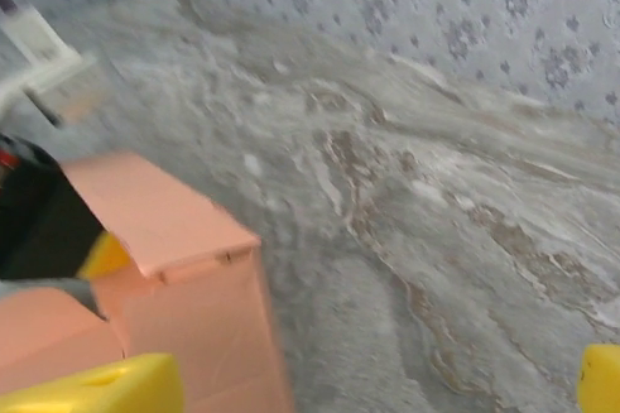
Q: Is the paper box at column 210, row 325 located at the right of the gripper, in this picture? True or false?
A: False
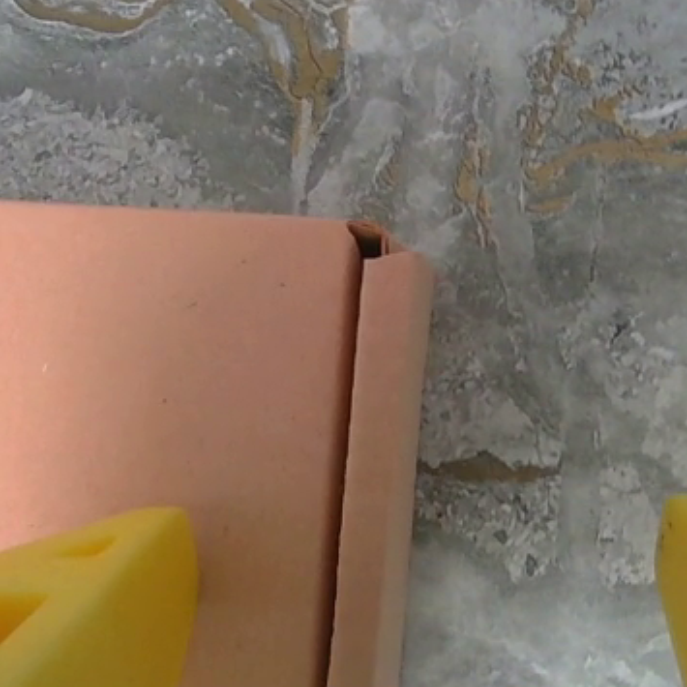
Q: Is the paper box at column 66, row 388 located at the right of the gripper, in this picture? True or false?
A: False
